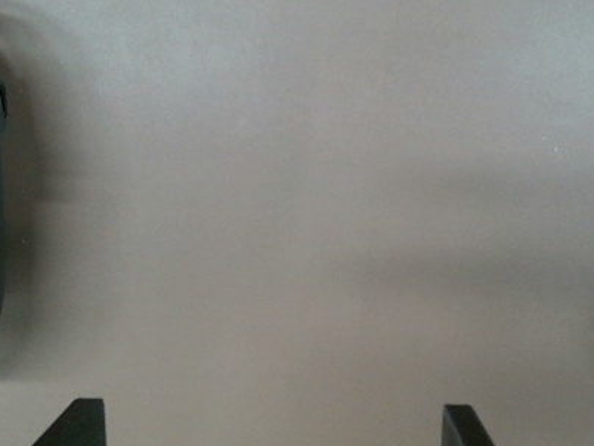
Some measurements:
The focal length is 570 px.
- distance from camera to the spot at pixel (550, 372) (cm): 64
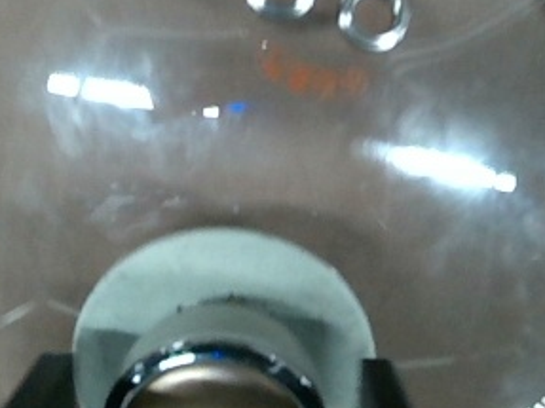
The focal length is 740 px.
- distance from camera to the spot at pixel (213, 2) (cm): 18
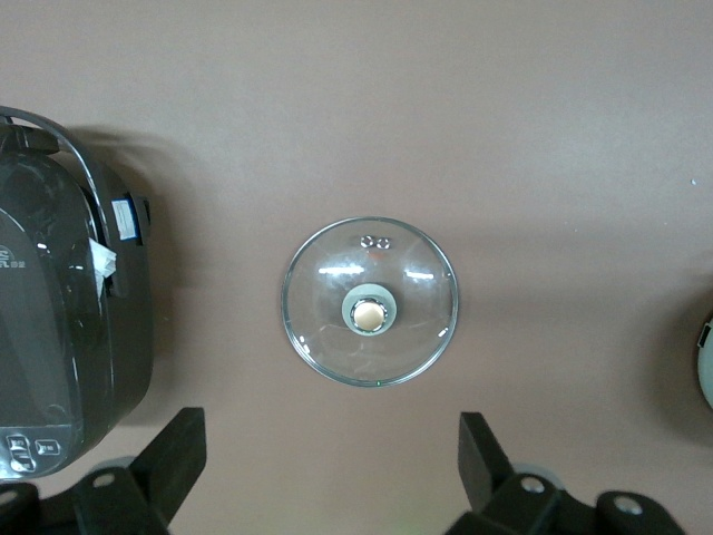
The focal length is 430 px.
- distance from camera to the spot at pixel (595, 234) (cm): 57
